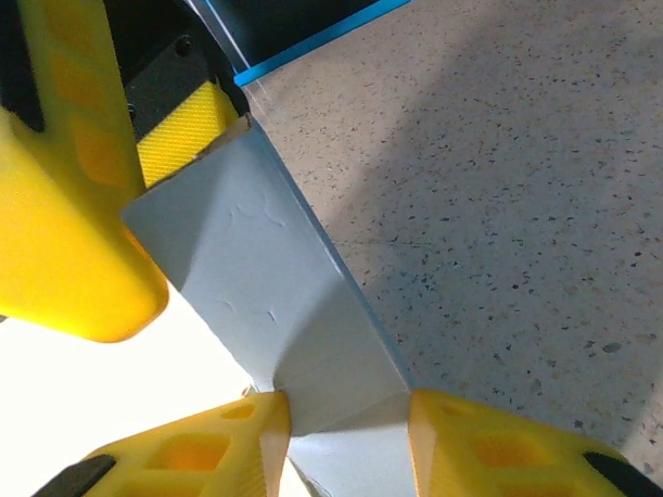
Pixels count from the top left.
[request] Quick one: depth of the spot at (154, 410)? Give it in cm. Return JSON.
[reply] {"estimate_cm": 22.0}
[request] I want the one farther from the camera, the spot at (139, 67) or the spot at (382, 442). Return JSON.
[reply] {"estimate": "spot at (139, 67)"}
[request] Estimate the true distance between the spot at (647, 258) and the spot at (154, 410). Give it in cm. Return JSON.
[reply] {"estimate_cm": 23.4}
[request] Let me know the depth of the spot at (226, 262). Give it in cm. Return JSON.
[reply] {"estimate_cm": 7.7}
[request] Which one's further back, the spot at (647, 258) or the spot at (601, 113)? Return JSON.
[reply] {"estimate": "spot at (601, 113)"}
[request] Camera distance of the spot at (281, 311)? Give it in cm. Return JSON.
[reply] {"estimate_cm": 8.2}
